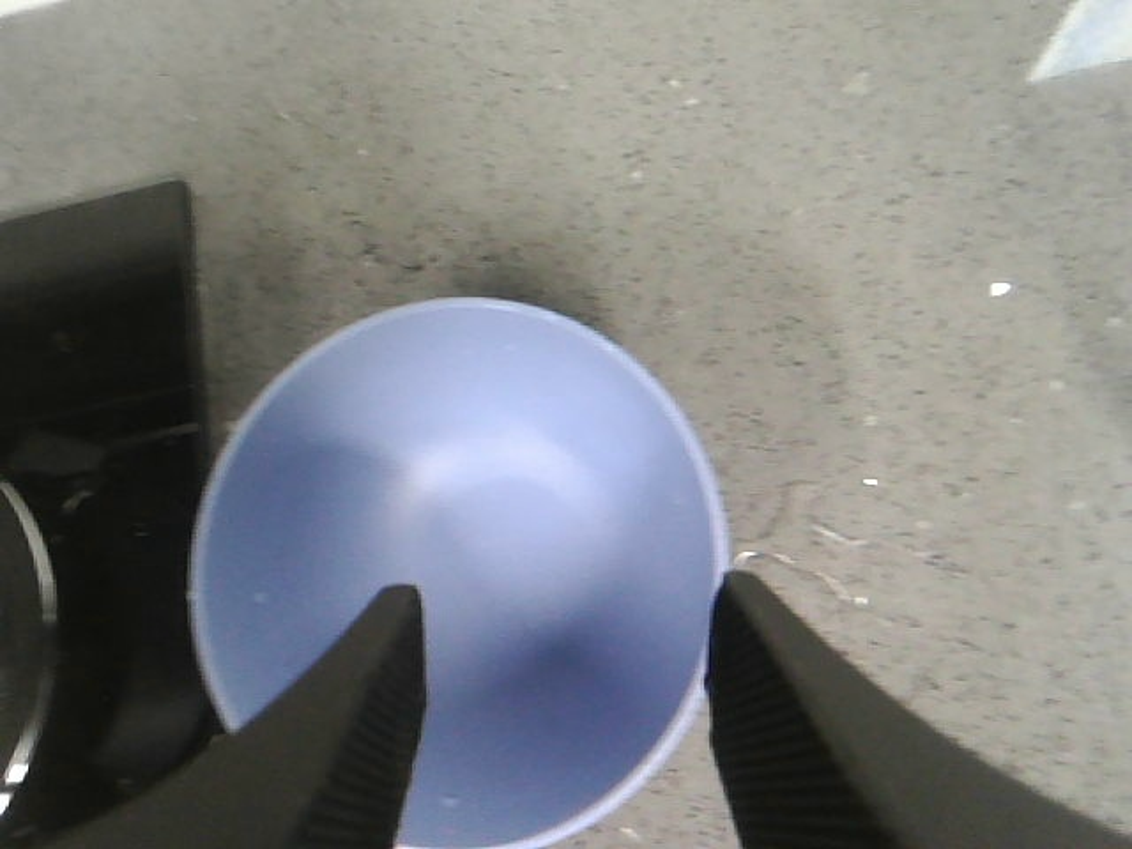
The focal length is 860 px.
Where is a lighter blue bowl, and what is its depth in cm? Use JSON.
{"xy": [457, 563], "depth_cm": 30.0}
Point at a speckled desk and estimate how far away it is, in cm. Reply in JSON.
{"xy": [885, 266], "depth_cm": 31.5}
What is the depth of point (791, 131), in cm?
33.4
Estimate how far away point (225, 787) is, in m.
0.069
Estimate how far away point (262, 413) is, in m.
0.263
